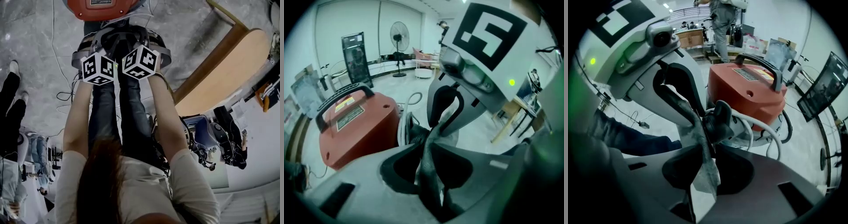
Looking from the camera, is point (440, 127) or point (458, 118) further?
point (440, 127)

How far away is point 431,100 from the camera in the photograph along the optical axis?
12.9 cm

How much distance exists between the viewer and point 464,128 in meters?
0.62

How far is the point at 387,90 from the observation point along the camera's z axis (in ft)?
3.50

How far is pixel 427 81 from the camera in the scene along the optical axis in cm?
149.3

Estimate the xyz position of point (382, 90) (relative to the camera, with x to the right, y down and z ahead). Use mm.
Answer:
(-724, -370, 1064)

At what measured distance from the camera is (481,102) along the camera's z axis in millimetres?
70

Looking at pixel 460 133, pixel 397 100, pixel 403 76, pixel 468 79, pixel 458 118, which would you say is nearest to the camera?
pixel 468 79

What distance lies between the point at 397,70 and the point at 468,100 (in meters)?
2.63

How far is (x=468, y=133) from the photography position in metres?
0.58

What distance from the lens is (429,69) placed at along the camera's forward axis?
5.732ft

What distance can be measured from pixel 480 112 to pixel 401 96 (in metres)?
1.00

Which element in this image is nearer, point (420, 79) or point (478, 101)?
point (478, 101)

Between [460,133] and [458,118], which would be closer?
[458,118]

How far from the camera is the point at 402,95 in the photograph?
982 mm

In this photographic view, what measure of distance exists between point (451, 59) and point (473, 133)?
74.4cm

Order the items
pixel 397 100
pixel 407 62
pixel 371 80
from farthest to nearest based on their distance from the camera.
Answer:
pixel 407 62, pixel 371 80, pixel 397 100

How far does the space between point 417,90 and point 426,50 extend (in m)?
2.75

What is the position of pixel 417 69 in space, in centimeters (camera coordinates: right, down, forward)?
(-16.7, -111.0, 159.7)

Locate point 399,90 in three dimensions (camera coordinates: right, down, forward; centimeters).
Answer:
(-41.7, -37.0, 109.5)

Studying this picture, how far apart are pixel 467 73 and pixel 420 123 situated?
592 mm

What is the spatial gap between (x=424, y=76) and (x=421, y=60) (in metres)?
0.41

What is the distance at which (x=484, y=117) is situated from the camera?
0.75 m
